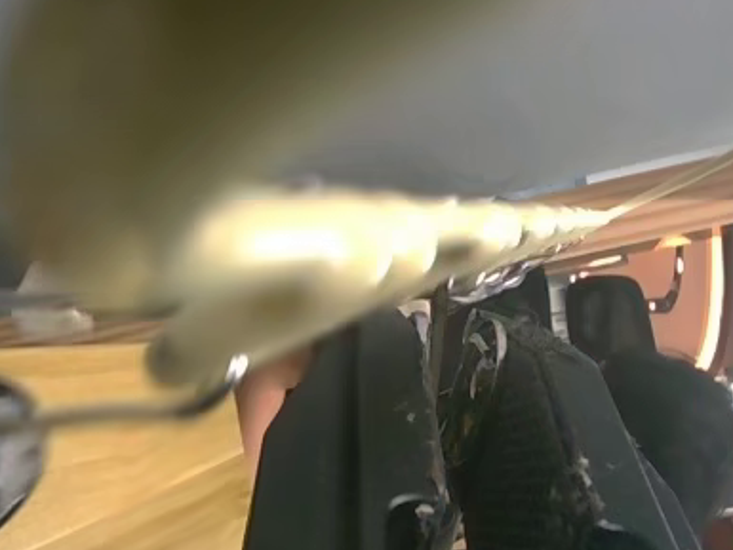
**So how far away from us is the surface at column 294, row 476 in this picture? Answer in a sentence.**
The camera is separated from the surface at column 294, row 476 by 6.6 cm.

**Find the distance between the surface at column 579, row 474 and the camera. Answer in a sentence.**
The depth of the surface at column 579, row 474 is 6.4 cm.

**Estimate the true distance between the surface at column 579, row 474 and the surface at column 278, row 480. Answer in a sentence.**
The real-world distance between the surface at column 579, row 474 and the surface at column 278, row 480 is approximately 2.6 cm.

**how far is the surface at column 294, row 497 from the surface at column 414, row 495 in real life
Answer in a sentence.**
From the surface at column 414, row 495 to the surface at column 294, row 497 it is 1.0 cm.

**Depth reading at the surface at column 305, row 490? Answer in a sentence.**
In this image, the depth of the surface at column 305, row 490 is roughly 6.4 cm.

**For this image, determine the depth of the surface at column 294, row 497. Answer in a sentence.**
Along the camera's viewing axis, the surface at column 294, row 497 is 6.4 cm out.

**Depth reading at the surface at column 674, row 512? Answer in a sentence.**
The depth of the surface at column 674, row 512 is 6.8 cm.

